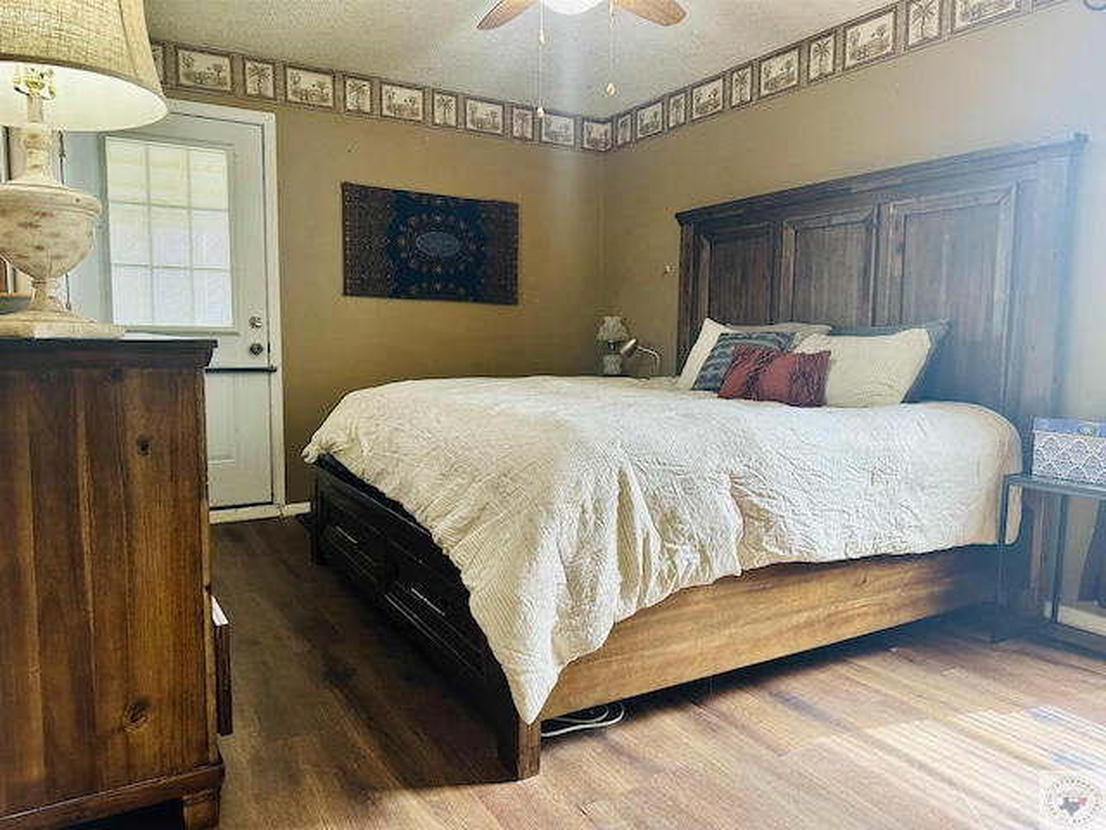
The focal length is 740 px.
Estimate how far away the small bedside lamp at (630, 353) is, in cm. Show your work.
Opposite edges: (619, 347), (661, 364)
Real size ~ 29.4 cm
Apparent size = sqrt((661 - 619)**2 + (364 - 347)**2) = 45 px
Depth = focal length * real size / apparent size = 740 * 29.4 / 45 = 483.5 cm
